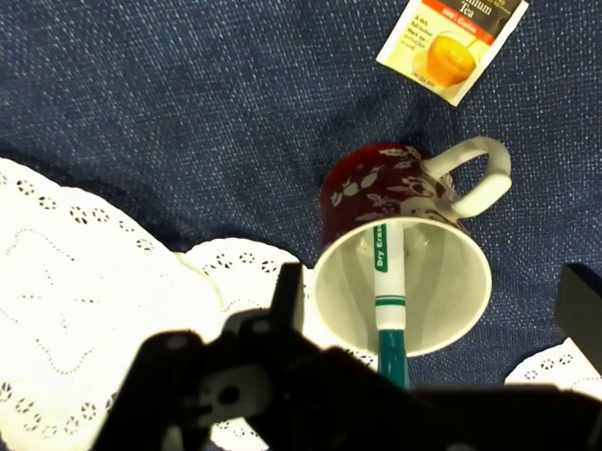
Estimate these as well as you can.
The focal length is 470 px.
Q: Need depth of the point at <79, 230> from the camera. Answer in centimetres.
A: 33
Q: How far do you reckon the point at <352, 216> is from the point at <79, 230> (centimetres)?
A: 20
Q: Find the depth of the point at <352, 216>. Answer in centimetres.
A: 24
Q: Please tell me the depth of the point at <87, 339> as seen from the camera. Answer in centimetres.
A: 39
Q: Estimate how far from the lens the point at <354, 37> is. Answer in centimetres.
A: 26
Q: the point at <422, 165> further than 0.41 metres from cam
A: No.
